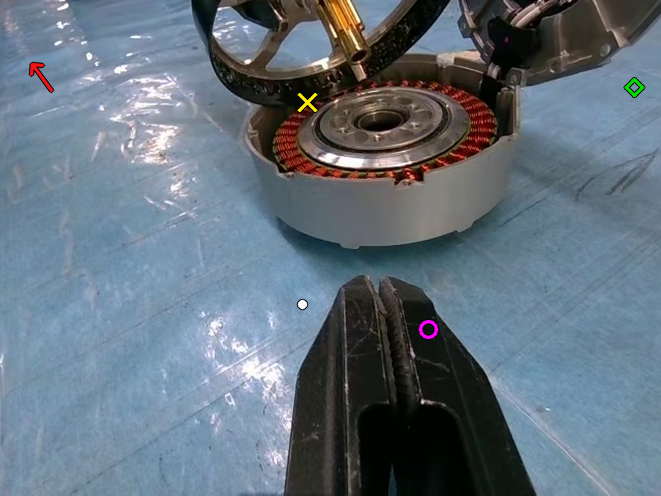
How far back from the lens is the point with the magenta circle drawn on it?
about 7.3 cm
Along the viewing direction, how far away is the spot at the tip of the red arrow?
about 37.7 cm
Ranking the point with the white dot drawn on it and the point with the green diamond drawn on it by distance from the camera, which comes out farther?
the point with the green diamond drawn on it
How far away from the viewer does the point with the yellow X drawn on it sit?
about 15.9 cm
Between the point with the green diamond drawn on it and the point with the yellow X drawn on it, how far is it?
about 15.7 cm
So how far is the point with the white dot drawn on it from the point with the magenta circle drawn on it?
about 6.4 cm
